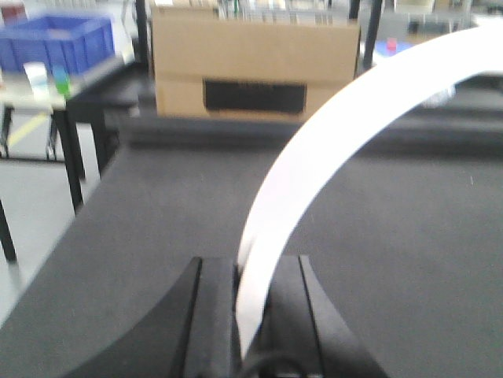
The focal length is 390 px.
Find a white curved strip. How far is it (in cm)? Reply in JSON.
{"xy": [407, 78], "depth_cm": 8.8}
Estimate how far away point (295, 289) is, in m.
0.093
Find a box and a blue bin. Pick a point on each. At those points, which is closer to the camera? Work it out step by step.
Box: pixel (234, 68), depth ≈ 88.6 cm
Blue bin: pixel (72, 42), depth ≈ 140.9 cm
Comparison: 88.6 < 140.9
Closer to the camera: box
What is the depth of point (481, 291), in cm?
56.3
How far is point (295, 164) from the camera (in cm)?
9.1
